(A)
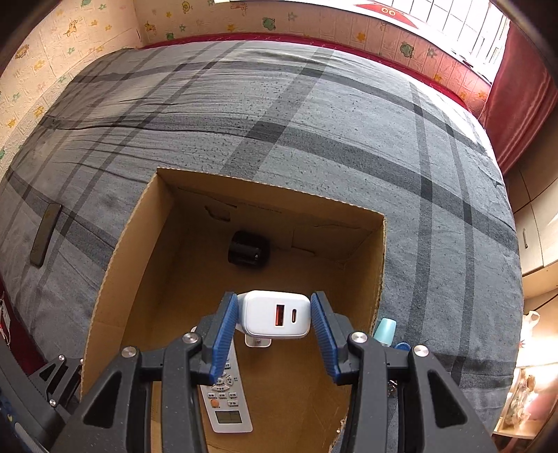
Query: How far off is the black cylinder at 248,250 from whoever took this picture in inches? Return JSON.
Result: {"answer_in": 9.0}
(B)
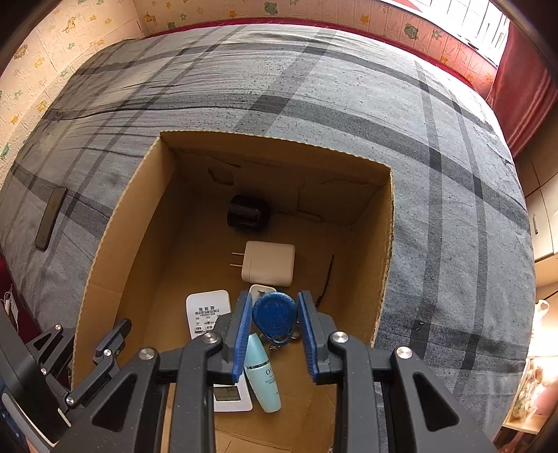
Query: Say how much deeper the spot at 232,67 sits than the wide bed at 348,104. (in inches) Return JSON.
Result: {"answer_in": 2.4}
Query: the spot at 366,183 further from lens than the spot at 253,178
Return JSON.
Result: {"answer": false}
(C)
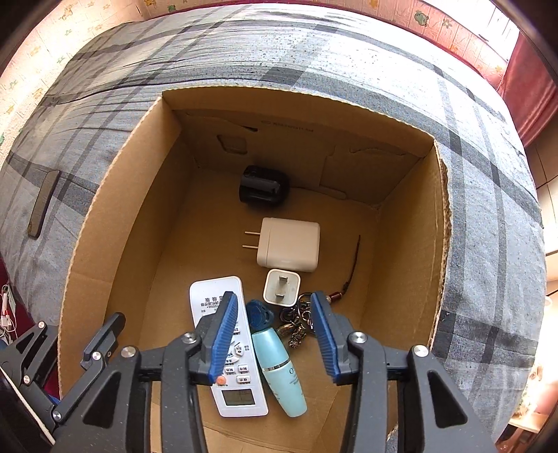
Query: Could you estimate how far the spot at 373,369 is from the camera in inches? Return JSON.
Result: {"answer_in": 2.2}
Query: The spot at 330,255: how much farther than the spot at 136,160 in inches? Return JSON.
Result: {"answer_in": 2.7}
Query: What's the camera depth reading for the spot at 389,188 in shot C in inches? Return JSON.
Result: {"answer_in": 6.7}
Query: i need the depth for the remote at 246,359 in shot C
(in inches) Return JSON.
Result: {"answer_in": 6.2}
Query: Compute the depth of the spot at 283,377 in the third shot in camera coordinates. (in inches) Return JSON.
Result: {"answer_in": 5.8}
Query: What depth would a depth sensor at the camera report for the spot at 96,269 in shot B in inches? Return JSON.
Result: {"answer_in": 5.1}
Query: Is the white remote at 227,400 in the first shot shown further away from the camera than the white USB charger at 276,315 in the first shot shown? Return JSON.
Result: {"answer": true}
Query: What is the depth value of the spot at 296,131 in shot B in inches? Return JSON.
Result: {"answer_in": 11.5}
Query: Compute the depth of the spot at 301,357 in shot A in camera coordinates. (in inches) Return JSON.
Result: {"answer_in": 8.4}
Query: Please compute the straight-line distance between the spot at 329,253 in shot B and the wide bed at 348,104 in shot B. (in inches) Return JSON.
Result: {"answer_in": 11.3}
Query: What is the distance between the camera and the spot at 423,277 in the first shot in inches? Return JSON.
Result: {"answer_in": 9.7}
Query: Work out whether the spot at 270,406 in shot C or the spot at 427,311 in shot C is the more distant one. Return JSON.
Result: {"answer": "spot at 270,406 in shot C"}
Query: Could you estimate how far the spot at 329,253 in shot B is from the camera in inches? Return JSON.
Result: {"answer_in": 9.2}
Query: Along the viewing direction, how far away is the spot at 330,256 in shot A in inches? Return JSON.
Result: {"answer_in": 9.8}
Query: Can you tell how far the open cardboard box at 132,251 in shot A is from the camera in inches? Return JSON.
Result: {"answer_in": 6.4}
